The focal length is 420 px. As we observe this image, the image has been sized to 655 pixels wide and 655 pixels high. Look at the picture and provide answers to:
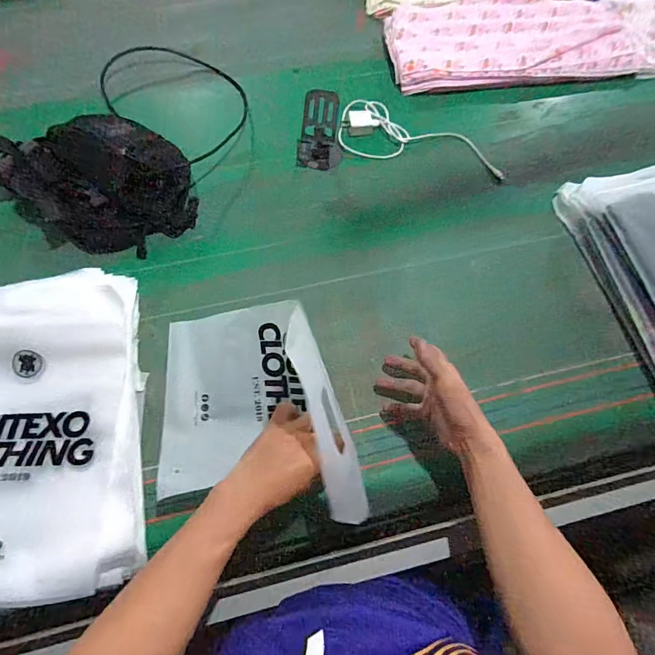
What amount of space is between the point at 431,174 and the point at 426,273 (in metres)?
0.21

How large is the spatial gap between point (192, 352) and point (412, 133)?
0.58m

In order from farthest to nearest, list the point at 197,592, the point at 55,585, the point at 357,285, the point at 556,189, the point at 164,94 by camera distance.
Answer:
the point at 164,94 → the point at 556,189 → the point at 357,285 → the point at 55,585 → the point at 197,592

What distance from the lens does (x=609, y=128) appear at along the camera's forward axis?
0.80m

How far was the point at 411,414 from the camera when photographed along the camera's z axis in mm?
549

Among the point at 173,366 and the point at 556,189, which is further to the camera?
the point at 556,189

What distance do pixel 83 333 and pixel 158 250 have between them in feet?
0.64

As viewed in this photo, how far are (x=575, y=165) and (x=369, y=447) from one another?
0.64 metres

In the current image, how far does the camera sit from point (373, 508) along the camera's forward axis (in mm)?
511

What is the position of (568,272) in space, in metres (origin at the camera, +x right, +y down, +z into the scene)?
(0.390, -0.089, 0.676)

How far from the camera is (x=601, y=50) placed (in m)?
0.84

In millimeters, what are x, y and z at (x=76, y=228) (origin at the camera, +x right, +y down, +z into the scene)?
(-406, -160, 678)

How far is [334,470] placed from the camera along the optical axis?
0.44 meters

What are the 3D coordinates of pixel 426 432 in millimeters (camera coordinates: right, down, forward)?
(126, 134, 537)

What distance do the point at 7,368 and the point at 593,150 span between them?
3.331 ft

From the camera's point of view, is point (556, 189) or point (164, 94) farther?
point (164, 94)

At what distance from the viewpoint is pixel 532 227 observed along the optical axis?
0.70 meters

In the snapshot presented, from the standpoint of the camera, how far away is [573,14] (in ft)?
2.90

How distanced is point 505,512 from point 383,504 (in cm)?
15.4

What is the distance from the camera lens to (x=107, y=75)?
0.83 meters

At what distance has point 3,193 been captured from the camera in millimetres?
684

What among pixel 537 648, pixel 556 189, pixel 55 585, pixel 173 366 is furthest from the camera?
pixel 556 189

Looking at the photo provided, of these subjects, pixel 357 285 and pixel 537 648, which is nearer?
pixel 537 648
